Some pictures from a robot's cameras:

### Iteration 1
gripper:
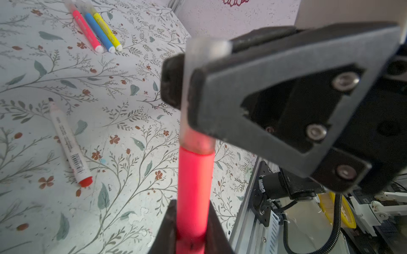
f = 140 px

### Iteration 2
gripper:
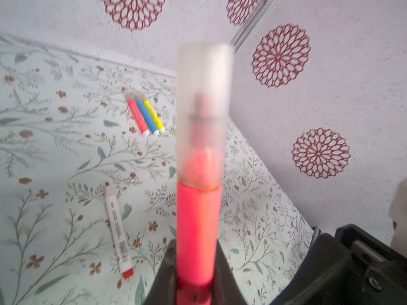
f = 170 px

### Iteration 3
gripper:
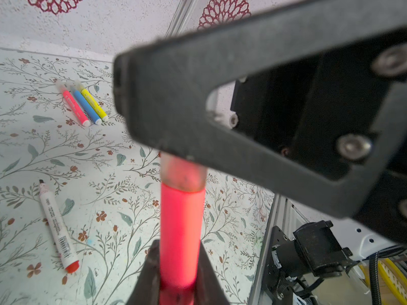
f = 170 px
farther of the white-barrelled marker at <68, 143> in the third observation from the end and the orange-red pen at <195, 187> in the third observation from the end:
The white-barrelled marker.
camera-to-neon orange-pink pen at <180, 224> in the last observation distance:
6.1 cm.
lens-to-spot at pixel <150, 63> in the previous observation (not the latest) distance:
59.9 cm.
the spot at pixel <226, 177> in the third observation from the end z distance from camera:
36.5 cm.
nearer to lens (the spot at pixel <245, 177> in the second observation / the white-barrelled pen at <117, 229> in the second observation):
The white-barrelled pen at <117, 229> in the second observation.
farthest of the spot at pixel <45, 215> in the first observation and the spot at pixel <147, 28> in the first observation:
The spot at pixel <147, 28> in the first observation.
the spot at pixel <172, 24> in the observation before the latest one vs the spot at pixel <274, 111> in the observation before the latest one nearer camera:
The spot at pixel <172, 24> in the observation before the latest one.
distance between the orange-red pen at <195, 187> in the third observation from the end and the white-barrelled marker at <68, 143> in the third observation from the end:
21.0 cm.
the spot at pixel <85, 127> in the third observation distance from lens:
33.3 cm.
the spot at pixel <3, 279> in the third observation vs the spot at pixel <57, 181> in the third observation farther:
The spot at pixel <57, 181> in the third observation.
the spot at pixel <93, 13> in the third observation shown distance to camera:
45.5 cm.
